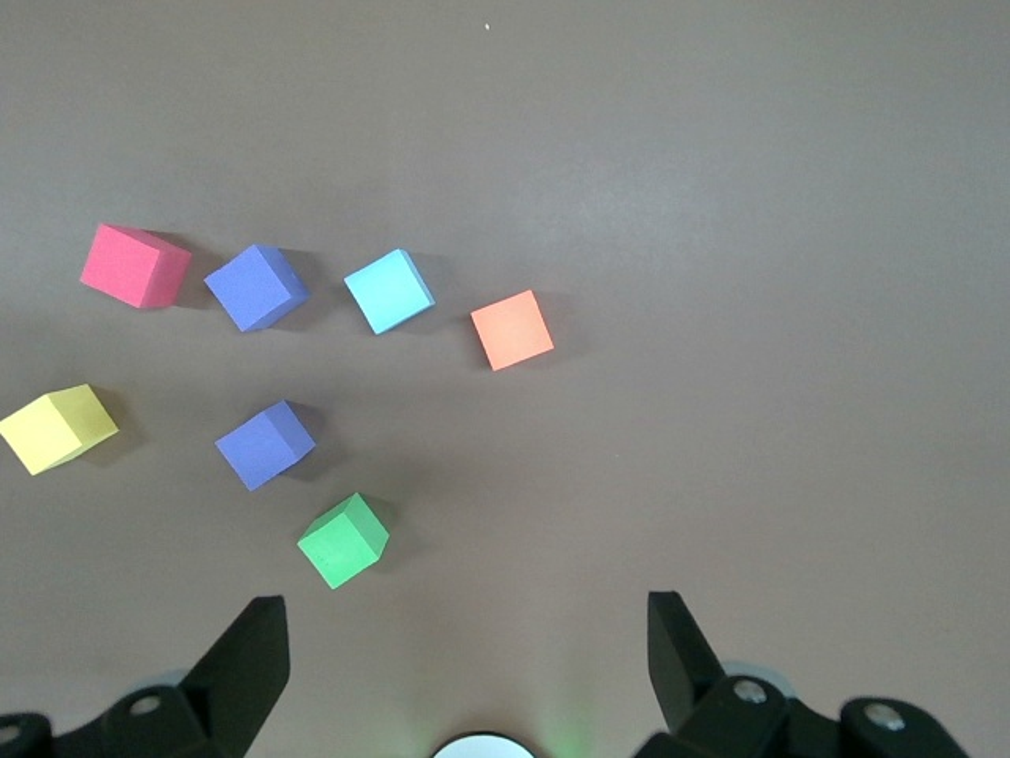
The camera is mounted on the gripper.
Q1. Scrolling through this picture from its upper end, which of the green cube at column 344, row 540 or the orange cube at column 510, row 324 do you come across first?
A1. The orange cube

Q2. If someone who confuses left with right were asked to point at the object on the right here, which would they point at, the yellow block at column 65, row 422 or the light blue block at column 390, row 292?
A2. The yellow block

Q3. Scanning the image right to left, which of the green cube at column 344, row 540 or the yellow block at column 65, row 422 would the arm reach last?
A3. The yellow block

Q4. If the orange cube at column 510, row 324 were turned to face away from the red block at column 134, row 267, which way would it face in the image, left or right?
A4. Right

Q5. If a crop mistakenly cut the green cube at column 344, row 540 out of the photo, which half was removed, left or right?
A5. Left

Q6. If you convert top-origin pixel y to y-up coordinates using y' = height - y, which has the larger y', the orange cube at column 510, row 324 or the green cube at column 344, row 540?
A6. The orange cube

